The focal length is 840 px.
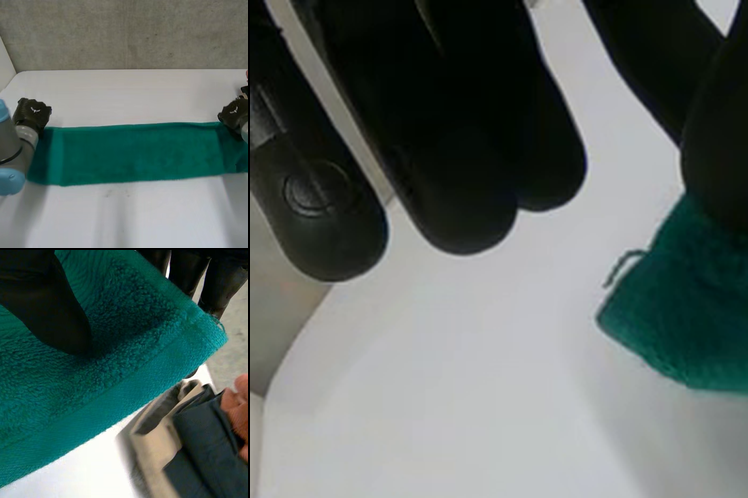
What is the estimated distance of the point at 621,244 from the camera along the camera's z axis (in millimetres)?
306

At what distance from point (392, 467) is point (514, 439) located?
0.309 ft

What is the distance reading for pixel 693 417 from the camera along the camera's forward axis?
22.7 centimetres

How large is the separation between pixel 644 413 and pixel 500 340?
0.364 ft

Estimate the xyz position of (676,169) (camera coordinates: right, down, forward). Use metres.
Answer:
(0.065, -0.029, 0.302)

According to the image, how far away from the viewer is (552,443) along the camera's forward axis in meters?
0.28

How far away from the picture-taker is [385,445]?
0.39 m

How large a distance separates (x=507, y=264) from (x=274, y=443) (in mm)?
256

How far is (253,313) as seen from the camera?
65.3cm

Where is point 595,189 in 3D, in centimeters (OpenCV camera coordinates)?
(4.1, -2.5, 35.0)

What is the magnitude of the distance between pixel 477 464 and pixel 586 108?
18.5 cm

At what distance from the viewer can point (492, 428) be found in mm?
314

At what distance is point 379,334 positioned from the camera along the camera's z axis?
1.587ft

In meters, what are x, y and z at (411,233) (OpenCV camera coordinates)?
(-0.056, -0.010, 0.550)

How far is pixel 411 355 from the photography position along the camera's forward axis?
0.42 metres

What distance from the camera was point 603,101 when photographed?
0.40 metres

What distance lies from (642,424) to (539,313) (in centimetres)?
9.5

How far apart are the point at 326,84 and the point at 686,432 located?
446mm
